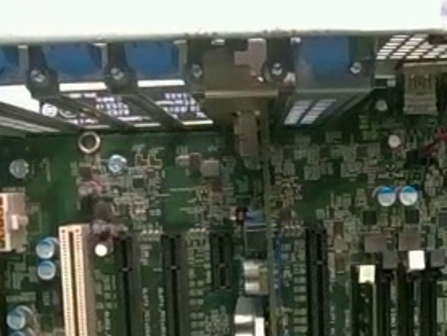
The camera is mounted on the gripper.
Input: Depth reading at the spot at pixel (359, 308)?
Output: 0.267 m
Input: Which is closer to the camera if you compare the spot at pixel (15, 100) and the spot at pixel (147, 145)?
Output: The spot at pixel (15, 100)
Input: How far does the spot at pixel (299, 298) lie from the point of view of this shot?
Output: 0.271 m
Input: I want to know how far the spot at pixel (185, 211) is from the camera.
Output: 0.276 m
Input: Between the spot at pixel (386, 161) and the spot at pixel (147, 145), what's the distance?
Output: 0.103 m
Input: Estimate depth: the spot at pixel (145, 145).
Output: 0.277 m
Input: Taking depth into account, what's the distance between the spot at pixel (359, 308) and the spot at pixel (15, 100)?
Output: 0.162 m
